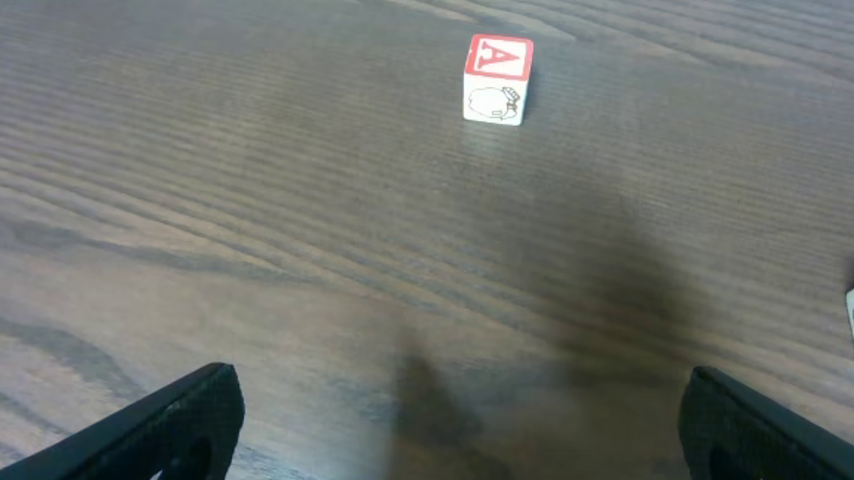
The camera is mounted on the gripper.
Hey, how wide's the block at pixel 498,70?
A gripper closing on the block at pixel 498,70 needs an opening of about 3.0 centimeters.
